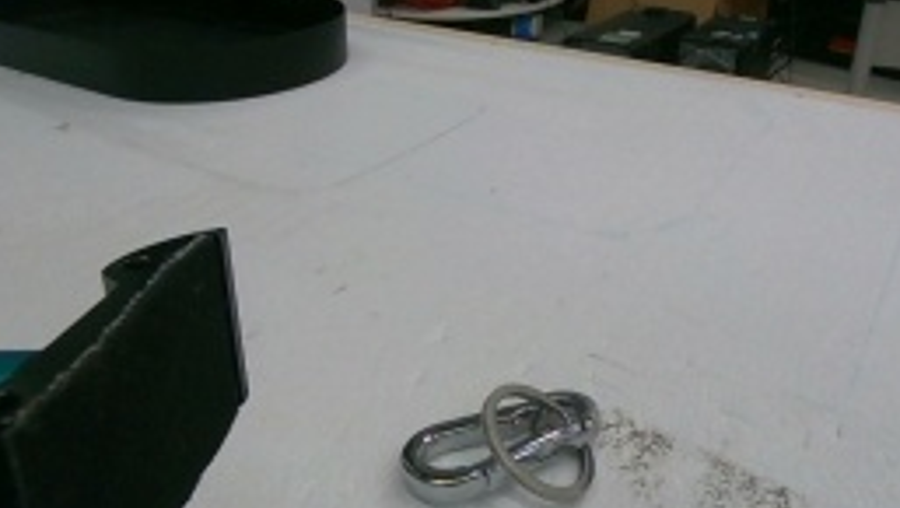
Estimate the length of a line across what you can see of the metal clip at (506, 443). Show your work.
Real size ≈ 4.3 cm
Edge pixels: (404, 447), (589, 441)
Size in the image = sqrt((589 - 404)^2 + (447 - 441)^2) = 185 px
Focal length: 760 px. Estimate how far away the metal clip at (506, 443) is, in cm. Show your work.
Depth = focal length * real size / size in the image = 760 * 4.3 / 185 = 17.7 cm
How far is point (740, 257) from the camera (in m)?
0.260
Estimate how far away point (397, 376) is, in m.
0.206
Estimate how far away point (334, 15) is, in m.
0.487
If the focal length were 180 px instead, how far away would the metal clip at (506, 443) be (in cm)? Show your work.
Depth = focal length * real size / size in the image = 180 * 4.3 / 185 = 4.2 cm
